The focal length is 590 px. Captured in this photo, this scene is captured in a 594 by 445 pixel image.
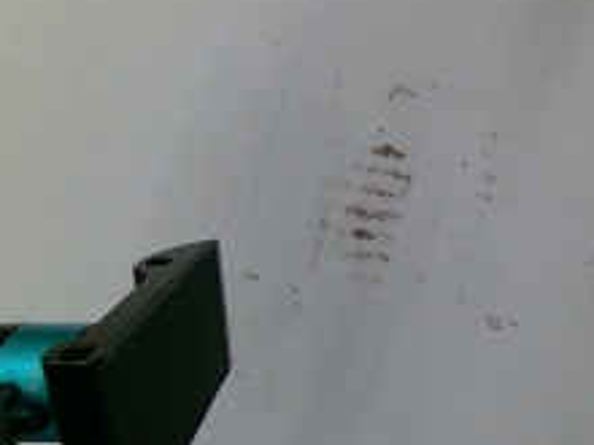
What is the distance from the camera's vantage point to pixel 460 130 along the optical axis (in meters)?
0.299

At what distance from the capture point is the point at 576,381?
0.269 metres

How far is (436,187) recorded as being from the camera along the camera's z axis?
29.6 centimetres

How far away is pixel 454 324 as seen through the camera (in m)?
0.284

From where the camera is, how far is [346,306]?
295mm

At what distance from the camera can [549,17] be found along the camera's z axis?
0.300m

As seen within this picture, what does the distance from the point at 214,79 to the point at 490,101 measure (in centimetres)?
14.5

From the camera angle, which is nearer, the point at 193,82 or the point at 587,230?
the point at 587,230

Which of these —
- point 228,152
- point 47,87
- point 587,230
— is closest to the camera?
point 587,230

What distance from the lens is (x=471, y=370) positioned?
10.98 inches

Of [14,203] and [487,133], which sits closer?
[487,133]

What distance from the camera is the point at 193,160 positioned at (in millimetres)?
321

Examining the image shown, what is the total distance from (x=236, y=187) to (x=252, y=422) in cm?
11.9

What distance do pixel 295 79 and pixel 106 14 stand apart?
0.109m

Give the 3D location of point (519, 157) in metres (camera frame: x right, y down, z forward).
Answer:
(0.115, -0.034, 0.291)

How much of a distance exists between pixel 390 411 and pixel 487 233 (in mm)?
102

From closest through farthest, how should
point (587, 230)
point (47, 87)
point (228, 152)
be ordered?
point (587, 230) < point (228, 152) < point (47, 87)

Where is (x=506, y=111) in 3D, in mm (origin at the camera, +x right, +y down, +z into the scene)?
(109, -58, 296)

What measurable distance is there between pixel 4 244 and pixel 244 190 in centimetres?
12.7

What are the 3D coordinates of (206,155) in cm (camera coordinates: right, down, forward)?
(-4.5, -3.5, 32.0)

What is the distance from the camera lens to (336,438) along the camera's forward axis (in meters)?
0.286

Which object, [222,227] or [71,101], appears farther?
[71,101]

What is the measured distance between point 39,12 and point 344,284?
0.221 meters
